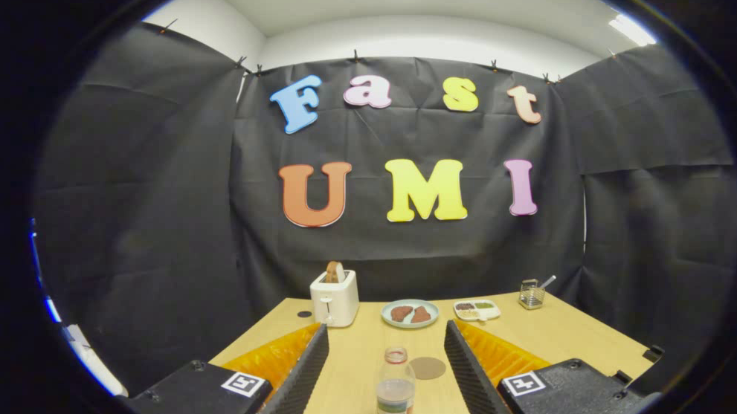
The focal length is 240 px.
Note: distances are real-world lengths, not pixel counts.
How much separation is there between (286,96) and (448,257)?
1.171 m

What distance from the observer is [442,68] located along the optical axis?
1052 millimetres

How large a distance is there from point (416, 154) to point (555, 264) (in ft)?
3.032

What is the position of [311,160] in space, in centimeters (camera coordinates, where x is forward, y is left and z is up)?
(104.9, 25.5, 24.2)

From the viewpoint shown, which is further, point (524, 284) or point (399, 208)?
point (399, 208)

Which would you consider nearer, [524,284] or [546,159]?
[524,284]

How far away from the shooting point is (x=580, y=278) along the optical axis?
876mm

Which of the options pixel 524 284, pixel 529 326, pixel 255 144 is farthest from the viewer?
pixel 255 144

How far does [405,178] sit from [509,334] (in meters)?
0.782

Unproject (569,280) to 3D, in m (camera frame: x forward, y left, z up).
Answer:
(0.888, -1.041, -0.406)

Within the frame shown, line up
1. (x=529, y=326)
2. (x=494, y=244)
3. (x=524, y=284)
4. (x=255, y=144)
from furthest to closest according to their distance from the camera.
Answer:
(x=255, y=144) → (x=494, y=244) → (x=524, y=284) → (x=529, y=326)

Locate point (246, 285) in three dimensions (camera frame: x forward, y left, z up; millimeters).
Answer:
(1005, 593, -412)

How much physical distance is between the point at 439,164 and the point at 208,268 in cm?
110.7

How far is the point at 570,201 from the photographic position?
3.045ft

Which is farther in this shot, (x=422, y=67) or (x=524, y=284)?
(x=422, y=67)

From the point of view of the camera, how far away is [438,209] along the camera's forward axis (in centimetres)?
98.8

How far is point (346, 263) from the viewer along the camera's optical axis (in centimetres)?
97.8

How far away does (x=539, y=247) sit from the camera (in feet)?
3.059

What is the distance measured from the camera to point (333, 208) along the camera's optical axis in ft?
3.332

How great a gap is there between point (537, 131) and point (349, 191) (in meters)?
1.017

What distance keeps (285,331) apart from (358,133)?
942 millimetres

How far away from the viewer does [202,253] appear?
2.653ft

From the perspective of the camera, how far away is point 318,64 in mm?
1086
